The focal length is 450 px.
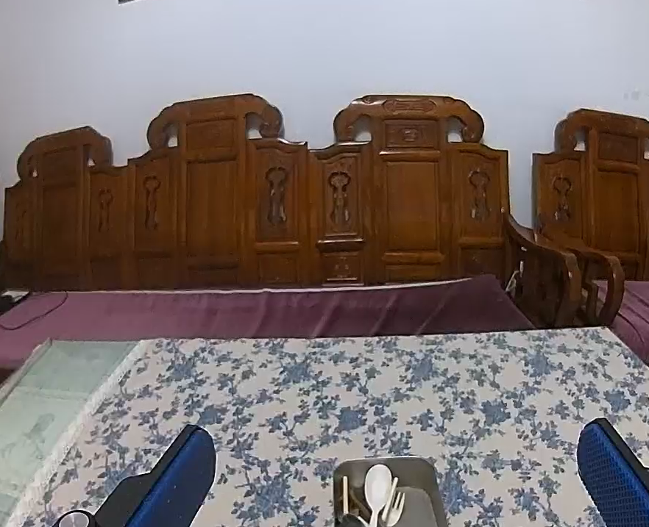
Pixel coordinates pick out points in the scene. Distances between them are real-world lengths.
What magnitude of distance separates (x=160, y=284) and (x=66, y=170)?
65.7 cm

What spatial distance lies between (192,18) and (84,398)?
54.48 inches

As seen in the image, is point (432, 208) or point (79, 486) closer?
point (79, 486)

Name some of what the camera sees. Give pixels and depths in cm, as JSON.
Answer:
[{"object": "floral tablecloth", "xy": [473, 389], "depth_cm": 72.8}]

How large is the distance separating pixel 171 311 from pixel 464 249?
3.324 feet

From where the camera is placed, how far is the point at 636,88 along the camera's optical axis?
138.1 cm

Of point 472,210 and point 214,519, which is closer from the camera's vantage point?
point 214,519

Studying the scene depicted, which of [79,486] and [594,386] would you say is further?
[594,386]

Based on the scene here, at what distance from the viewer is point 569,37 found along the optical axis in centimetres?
137.2

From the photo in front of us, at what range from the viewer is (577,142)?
1.471m

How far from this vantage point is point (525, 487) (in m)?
0.494

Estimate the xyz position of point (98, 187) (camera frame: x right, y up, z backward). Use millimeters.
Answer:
(-910, 314, -1637)

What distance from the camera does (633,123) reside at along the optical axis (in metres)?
1.401

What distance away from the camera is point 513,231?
4.543 feet

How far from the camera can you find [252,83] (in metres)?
1.545

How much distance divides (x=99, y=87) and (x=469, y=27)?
143.8 cm

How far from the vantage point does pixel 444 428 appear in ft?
2.079

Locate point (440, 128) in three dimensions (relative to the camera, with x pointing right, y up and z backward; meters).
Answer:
(0.393, 0.481, -1.504)
